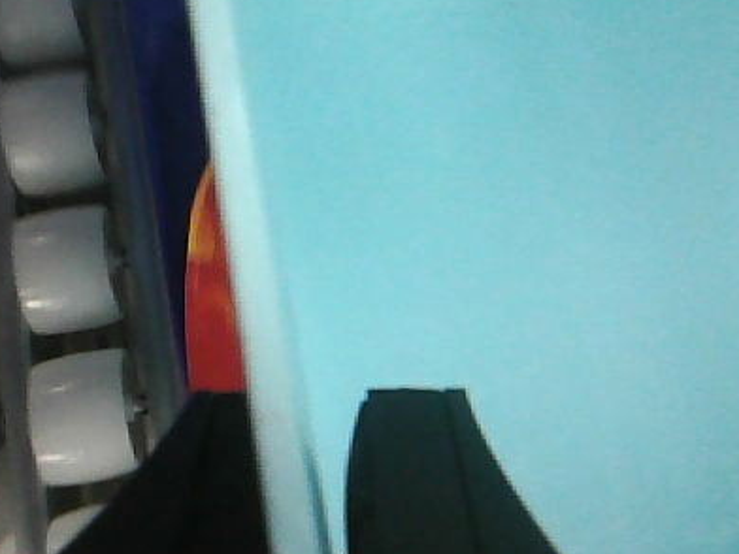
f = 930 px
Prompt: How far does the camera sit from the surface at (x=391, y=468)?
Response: 0.088m.

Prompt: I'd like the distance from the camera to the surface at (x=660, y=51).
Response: 0.209m.

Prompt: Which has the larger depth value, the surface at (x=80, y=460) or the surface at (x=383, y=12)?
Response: The surface at (x=80, y=460).

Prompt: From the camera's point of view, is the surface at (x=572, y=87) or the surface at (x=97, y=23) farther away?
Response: The surface at (x=97, y=23).

